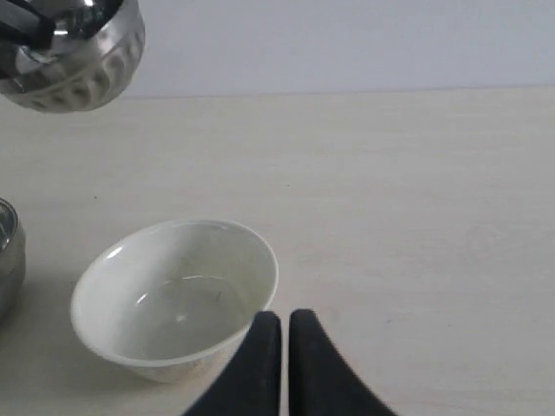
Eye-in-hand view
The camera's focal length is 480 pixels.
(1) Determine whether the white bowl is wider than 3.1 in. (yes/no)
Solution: yes
